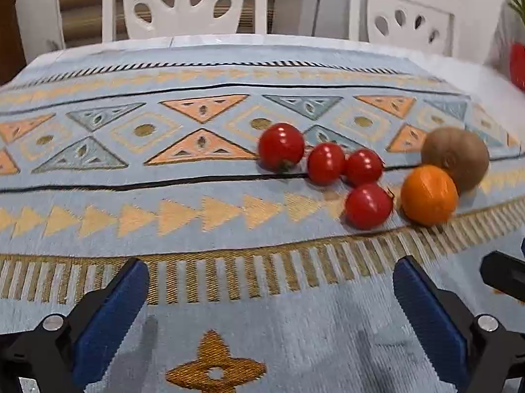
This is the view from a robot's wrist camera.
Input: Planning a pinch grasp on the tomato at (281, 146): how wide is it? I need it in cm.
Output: 3.2
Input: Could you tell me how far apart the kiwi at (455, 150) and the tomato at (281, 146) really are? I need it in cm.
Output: 13.4
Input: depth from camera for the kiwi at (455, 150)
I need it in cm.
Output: 20.0
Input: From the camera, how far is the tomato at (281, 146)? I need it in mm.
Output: 205
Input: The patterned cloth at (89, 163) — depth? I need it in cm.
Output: 20.4
